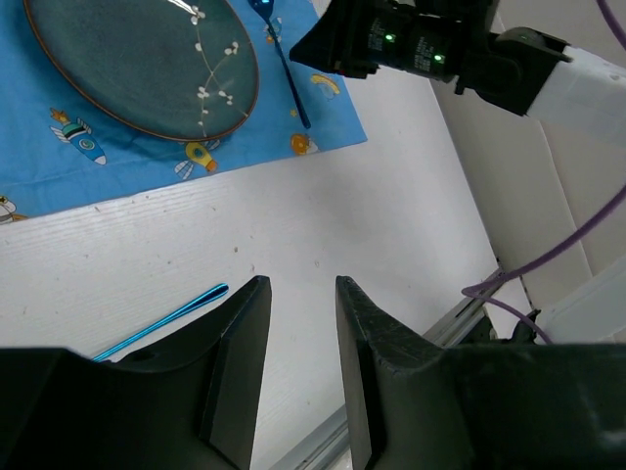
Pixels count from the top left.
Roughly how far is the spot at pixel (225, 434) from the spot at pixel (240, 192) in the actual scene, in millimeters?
Roughly 353 mm in a straight line.
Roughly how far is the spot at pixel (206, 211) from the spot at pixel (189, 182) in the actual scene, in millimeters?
Roughly 32 mm in a straight line.
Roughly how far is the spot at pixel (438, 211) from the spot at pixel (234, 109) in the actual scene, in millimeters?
Roughly 422 mm in a straight line.
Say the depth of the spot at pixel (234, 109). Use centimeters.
Approximately 41 cm.
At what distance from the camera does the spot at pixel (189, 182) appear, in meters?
0.38 m, roughly.
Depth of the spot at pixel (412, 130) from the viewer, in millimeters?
The camera is 690 mm from the spot at pixel (412, 130).
